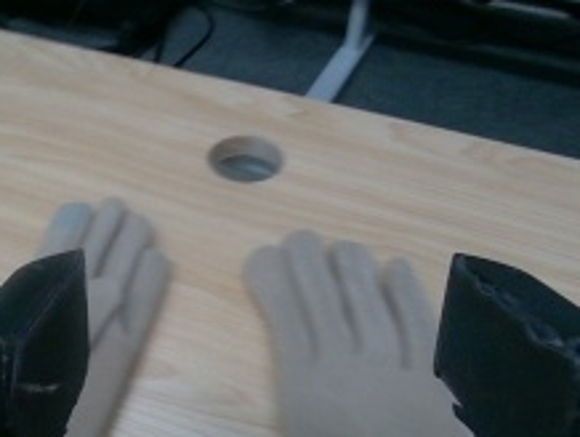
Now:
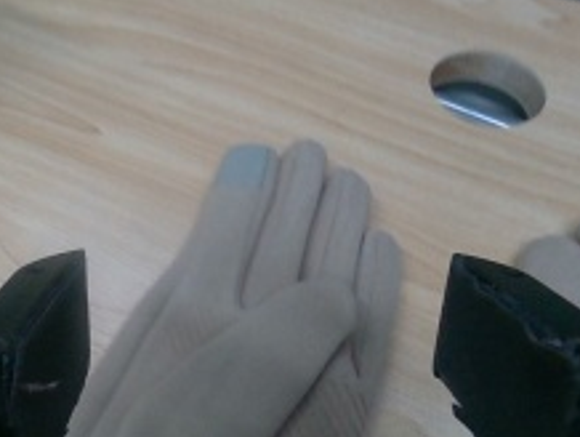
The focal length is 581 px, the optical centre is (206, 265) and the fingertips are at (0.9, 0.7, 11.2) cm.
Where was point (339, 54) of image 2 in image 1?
[147, 142]
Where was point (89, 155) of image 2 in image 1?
out of view
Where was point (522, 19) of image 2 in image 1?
[276, 114]
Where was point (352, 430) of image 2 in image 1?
[121, 367]
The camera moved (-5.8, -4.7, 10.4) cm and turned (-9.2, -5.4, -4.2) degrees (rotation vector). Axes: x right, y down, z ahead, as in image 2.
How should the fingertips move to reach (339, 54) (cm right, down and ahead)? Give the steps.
Same point in image 1: (147, 142)
Lens distortion: small
Without the rotation = (147, 142) rotated by (9.2, 5.4, 4.2) degrees = (214, 39)
Parallax in x = 214 - 339 = -125 px
Pixels from centre = 214 - 206 = 8 px
Depth = (focal length * move right - pixels from centre * move ahead) / parallax = (581 * (-5.8) - 8 * 10.4) / (-125) = (-3369.8 - 83.2) / (-125) = -3453 / (-125) = 27.6 cm
Right of the camera = (x - centre x) * depth / focal length = (339 - 206) * 27.6 / 581 = 6.3 cm
Down from the camera = (y - centre y) * depth / focal length = (54 - 265) * 27.6 / 581 = -10.0 cm
From the fingertips = (right, down, depth) - fingertips = (6.3, -10.0, 27.6) - (0.9, 0.7, 11.2) = (5.4, -10.7, 16.4) cm
Between the fingers? no
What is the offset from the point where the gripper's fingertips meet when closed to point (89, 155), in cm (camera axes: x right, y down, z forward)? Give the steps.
Same point in image 1: out of view, so can't triangulate
Depth ~ 24.4 cm
Right of the camera = (x - centre x) * depth / focal length = (89 - 206) * 24.4 / 581 = -4.9 cm
Down from the camera = (y - centre y) * depth / focal length = (155 - 265) * 24.4 / 581 = -4.6 cm
From the fingertips = (right, down, depth) - fingertips = (-4.9, -4.6, 24.4) - (0.9, 0.7, 11.2) = (-5.8, -5.3, 13.2) cm
Between the fingers? no
